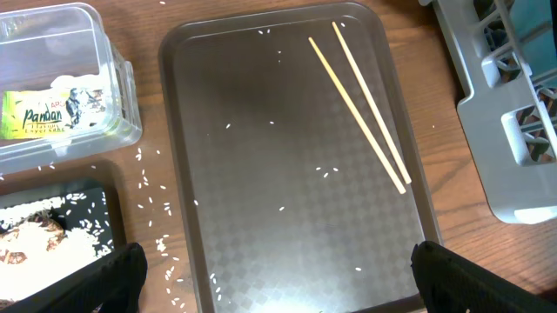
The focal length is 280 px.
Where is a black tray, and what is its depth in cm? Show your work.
Pixel: (283, 256)
Edge pixels: (180, 185), (416, 148)
Span in pixels = √((416 − 180)² + (185 − 148)²) = 239 px
True span ≈ 30.8 cm
Depth = focal length × true span / span in pixels = 280 × 30.8 / 239 = 36.1 cm
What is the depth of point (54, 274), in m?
0.31
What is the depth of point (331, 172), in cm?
36.1
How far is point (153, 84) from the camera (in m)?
0.36
